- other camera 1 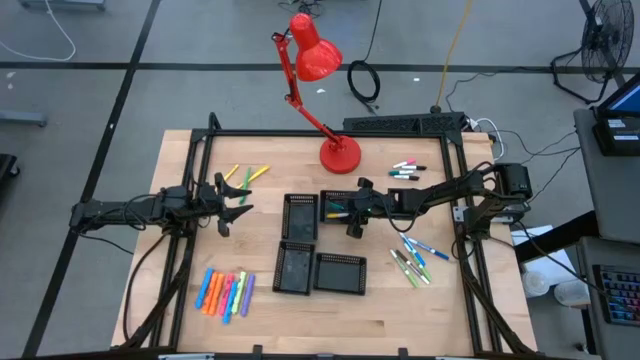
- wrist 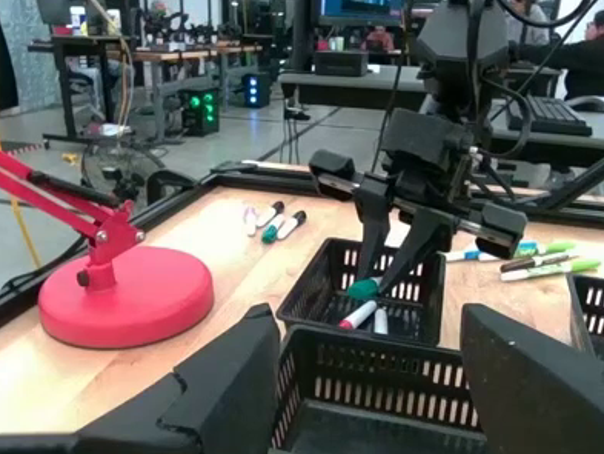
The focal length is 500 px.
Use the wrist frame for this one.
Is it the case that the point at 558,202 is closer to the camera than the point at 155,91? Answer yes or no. yes
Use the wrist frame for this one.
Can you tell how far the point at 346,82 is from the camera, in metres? 1.097 m
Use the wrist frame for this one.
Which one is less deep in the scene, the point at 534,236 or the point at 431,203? the point at 431,203
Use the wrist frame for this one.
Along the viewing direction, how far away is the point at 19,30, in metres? 3.625 m
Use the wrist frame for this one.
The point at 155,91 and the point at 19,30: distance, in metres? 1.069 m
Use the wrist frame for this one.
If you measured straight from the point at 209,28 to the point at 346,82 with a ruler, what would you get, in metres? 3.155 m
